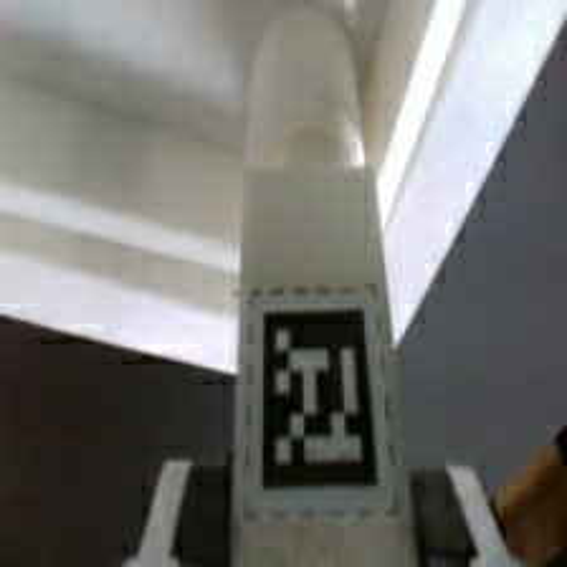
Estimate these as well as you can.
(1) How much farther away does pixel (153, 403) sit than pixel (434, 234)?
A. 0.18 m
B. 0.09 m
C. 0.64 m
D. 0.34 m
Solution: B.
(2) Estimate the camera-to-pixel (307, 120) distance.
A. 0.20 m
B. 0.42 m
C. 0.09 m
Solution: C.
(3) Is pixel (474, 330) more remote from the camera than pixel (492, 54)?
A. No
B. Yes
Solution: B.
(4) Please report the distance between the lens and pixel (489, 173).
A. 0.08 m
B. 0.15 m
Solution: B.
